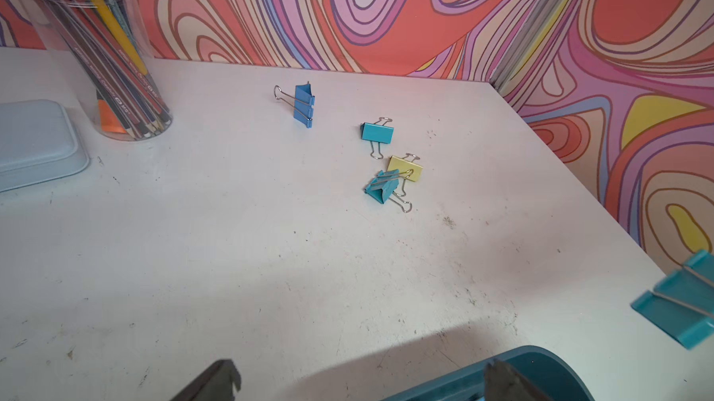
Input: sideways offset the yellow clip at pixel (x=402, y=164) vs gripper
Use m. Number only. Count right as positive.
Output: 0.069
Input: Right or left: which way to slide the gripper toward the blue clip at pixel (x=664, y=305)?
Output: right
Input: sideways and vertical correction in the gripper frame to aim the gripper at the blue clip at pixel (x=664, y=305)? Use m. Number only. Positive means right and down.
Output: 0.198, 0.032
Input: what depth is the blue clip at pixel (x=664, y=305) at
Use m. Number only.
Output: 0.171
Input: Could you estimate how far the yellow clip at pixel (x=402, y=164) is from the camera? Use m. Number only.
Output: 0.408
